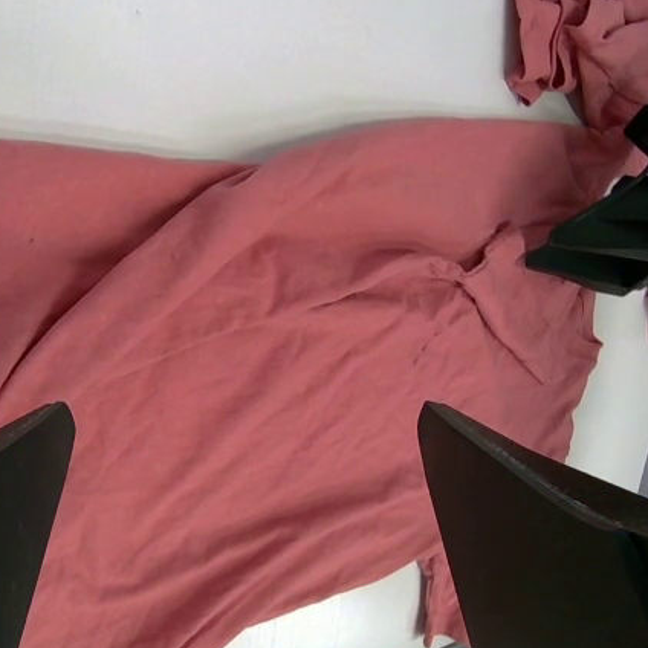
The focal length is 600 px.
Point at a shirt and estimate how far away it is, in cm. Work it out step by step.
Pixel: (263, 306)
Endpoints: (215, 164), (222, 647)
Size in pixels = sqrt((222 - 215)^2 + (647 - 164)^2) = 483 px
Real size ≈ 29.7 cm
Distance from the camera = focal length * real size / size in pixels = 600 * 29.7 / 483 = 36.9 cm
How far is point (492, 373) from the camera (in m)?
0.509
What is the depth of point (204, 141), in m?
0.320
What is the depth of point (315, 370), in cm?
39.7
